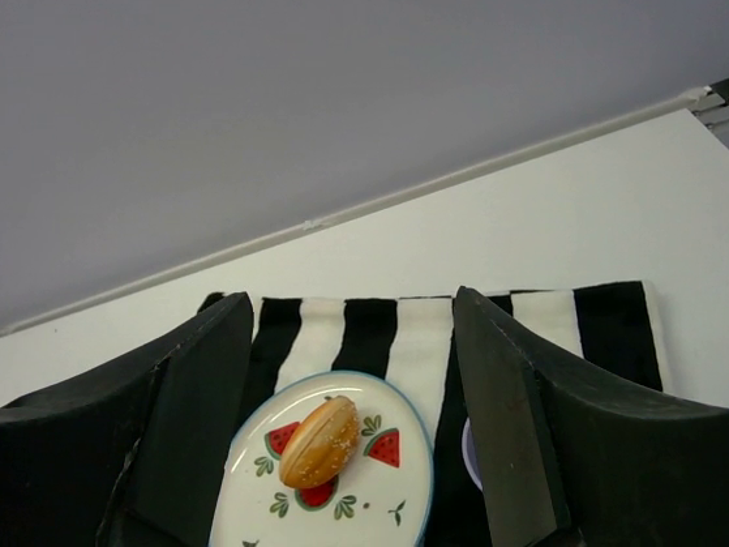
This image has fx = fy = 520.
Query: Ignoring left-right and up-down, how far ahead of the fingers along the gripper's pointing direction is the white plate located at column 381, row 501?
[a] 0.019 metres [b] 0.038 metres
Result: a
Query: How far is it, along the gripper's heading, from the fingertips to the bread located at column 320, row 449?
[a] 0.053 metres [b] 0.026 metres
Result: a
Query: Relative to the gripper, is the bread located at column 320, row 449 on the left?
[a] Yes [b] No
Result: a
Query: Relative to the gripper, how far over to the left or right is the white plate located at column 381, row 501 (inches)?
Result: right by 0.6 inches
